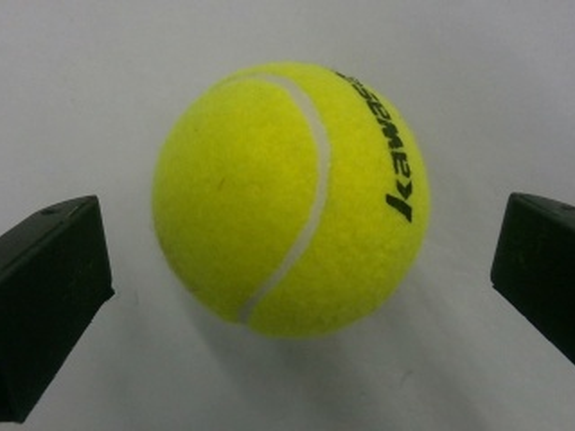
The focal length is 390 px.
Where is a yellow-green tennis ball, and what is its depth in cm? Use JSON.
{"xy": [290, 203], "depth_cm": 7.1}
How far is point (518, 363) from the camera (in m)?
0.127
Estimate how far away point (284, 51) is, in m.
0.141
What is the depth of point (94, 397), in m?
0.124
